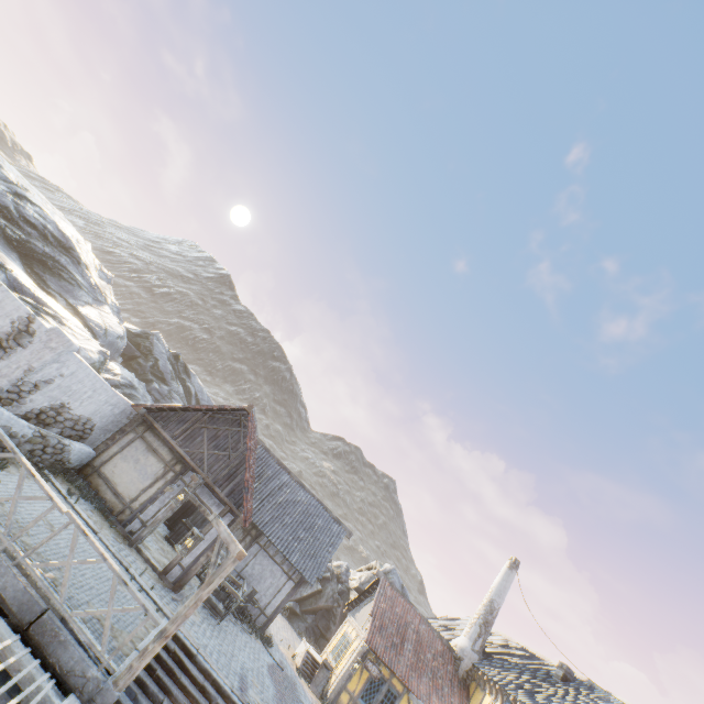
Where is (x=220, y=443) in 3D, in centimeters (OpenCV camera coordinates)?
(-516, 361, 1383)

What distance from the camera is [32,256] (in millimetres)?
19703

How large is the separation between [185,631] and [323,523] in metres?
9.87

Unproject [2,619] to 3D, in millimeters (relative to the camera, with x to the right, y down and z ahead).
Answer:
(-6042, 4634, 6090)

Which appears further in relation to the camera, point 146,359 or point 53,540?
point 146,359

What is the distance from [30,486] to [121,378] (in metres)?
14.9

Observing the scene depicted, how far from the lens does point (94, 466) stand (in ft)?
42.0

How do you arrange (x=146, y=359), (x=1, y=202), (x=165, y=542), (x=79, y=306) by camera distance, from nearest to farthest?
(x=165, y=542) → (x=1, y=202) → (x=79, y=306) → (x=146, y=359)

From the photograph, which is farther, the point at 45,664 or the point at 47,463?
the point at 47,463

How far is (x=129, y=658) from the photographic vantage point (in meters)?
7.48

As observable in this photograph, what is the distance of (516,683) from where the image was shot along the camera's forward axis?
667 inches

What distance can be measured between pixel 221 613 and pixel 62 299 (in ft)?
61.1

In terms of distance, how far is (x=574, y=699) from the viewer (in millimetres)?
15648

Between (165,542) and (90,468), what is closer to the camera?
(90,468)

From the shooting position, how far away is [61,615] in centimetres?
675

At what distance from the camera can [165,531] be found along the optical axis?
54.4 feet

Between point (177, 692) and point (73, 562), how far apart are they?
5069mm

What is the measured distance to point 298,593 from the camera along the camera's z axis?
2500cm

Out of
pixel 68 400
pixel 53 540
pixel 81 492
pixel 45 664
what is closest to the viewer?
pixel 45 664

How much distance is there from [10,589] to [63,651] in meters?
1.54

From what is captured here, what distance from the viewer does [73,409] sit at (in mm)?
11461

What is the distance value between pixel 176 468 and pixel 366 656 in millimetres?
13218

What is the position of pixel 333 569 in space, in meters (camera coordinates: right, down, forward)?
(-1.42, 17.00, 27.55)
